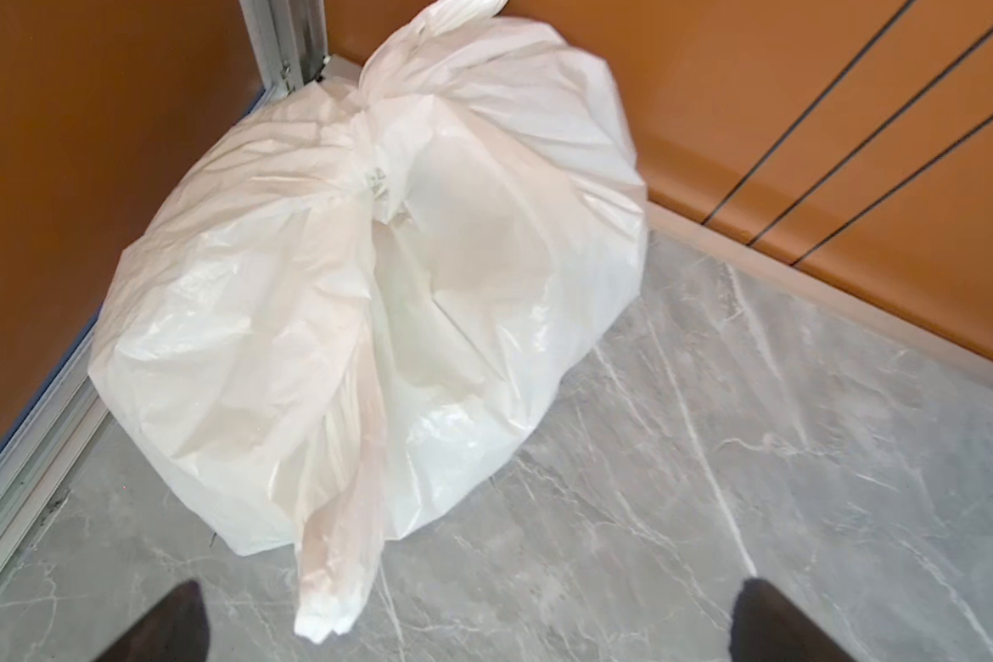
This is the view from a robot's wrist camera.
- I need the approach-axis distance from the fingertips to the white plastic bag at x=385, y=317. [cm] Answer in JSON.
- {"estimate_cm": 15.5}
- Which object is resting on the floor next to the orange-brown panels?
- A tied white plastic bag is resting on the floor next to the panels.
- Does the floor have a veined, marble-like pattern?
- Yes, the floor has a veined, marble-like pattern.
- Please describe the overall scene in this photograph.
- A tied white plastic bag sits in a corner on a grey, marble-patterned floor. Orange-brown panels rise behind it, with dark lines on the right-hand panel and metal framing at the left. Two dark, blurred shapes, likely the gripper's fingers, appear at the bottom edge.
